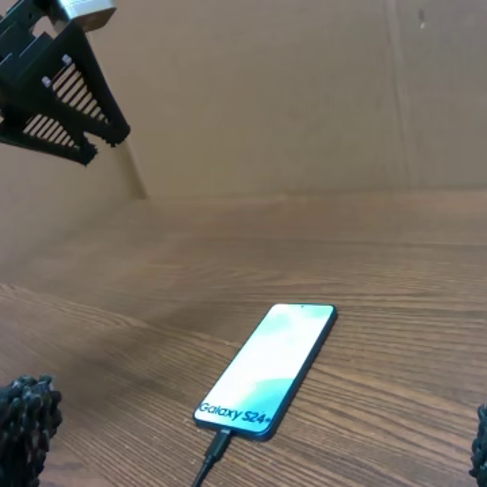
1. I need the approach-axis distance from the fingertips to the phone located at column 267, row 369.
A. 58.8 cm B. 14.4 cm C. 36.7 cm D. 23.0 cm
D.
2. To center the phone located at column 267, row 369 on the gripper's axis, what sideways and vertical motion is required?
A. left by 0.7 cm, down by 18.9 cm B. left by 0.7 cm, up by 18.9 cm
A.
